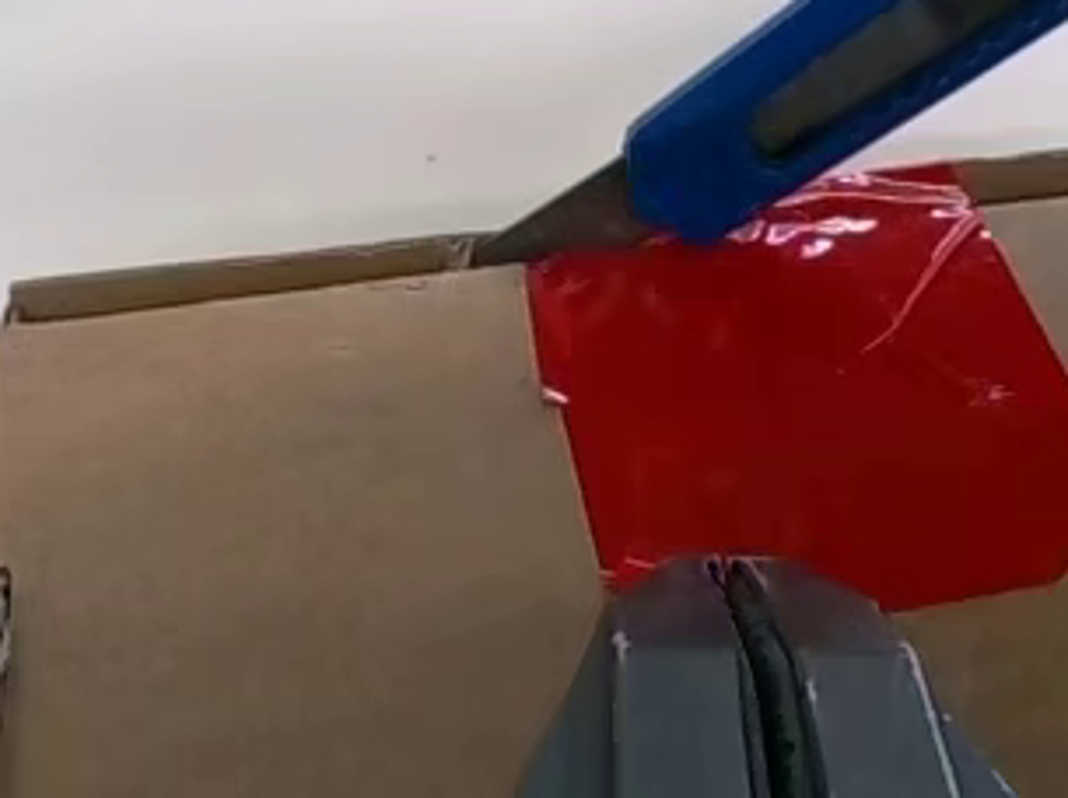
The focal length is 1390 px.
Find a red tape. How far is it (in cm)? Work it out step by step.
Position in the image: (831, 393)
Opposite edges: (582, 483), (1053, 347)
Size in the image = sqrt((1053 - 582)^2 + (483 - 347)^2) = 490 px
Physical size: about 4.5 cm
Depth = focal length * physical size / size in the image = 1390 * 4.5 / 490 = 12.8 cm
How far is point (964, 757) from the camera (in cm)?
7.1
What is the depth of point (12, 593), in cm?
11.1
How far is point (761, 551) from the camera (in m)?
0.112
